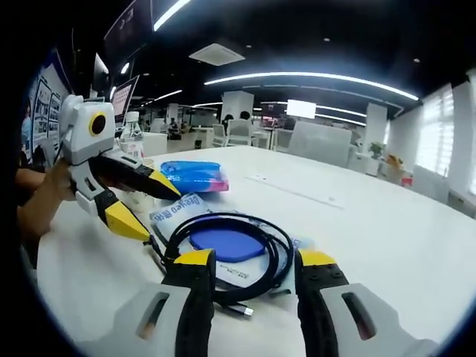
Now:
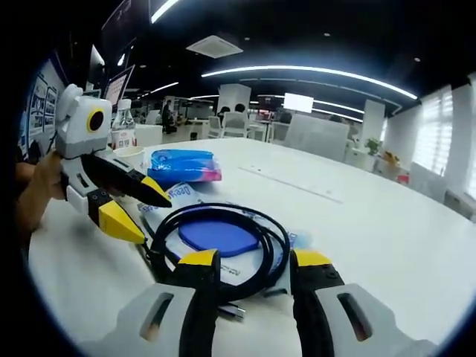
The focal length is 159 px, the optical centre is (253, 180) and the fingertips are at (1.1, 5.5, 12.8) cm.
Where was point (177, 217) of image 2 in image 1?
[188, 226]
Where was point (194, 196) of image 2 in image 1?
[203, 206]
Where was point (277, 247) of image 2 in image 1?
[282, 252]
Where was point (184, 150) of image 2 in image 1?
[192, 161]
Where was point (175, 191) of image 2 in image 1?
[185, 201]
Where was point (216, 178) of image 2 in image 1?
[224, 189]
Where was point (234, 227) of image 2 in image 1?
[242, 234]
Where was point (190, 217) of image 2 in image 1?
[200, 226]
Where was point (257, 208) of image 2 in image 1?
[263, 217]
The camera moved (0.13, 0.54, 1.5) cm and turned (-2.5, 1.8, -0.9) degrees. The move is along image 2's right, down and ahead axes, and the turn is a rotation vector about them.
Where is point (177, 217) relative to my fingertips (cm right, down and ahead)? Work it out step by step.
Match in image 1: (188, 226)
Lens distortion: small
Without the rotation = (188, 226) rotated by (2.5, -1.8, 0.9) degrees = (182, 218)
Parallax in x = 182 - 177 = 5 px, too small to triangulate
Estimated depth ≈ 16.8 cm
Right of the camera ≈ -8.9 cm
Down from the camera ≈ 4.3 cm
Offset = (right, down, depth) - fingertips = (-8.9, 4.3, 16.8) - (1.1, 5.5, 12.8) = (-10.0, -1.2, 4.0) cm
If I closed now, would that point be between the fingertips? no
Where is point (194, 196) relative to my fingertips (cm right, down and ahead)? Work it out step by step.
Match in image 1: (203, 206)
Lens distortion: small
Without the rotation = (203, 206) rotated by (2.5, -1.8, 0.9) degrees = (197, 198)
Parallax in x = 197 - 194 = 3 px, too small to triangulate
Estimated depth ≈ 24.4 cm
Right of the camera ≈ -9.5 cm
Down from the camera ≈ 2.6 cm
Offset = (right, down, depth) - fingertips = (-9.5, 2.6, 24.4) - (1.1, 5.5, 12.8) = (-10.6, -2.9, 11.6) cm
If I closed now, would that point be between the fingertips? no
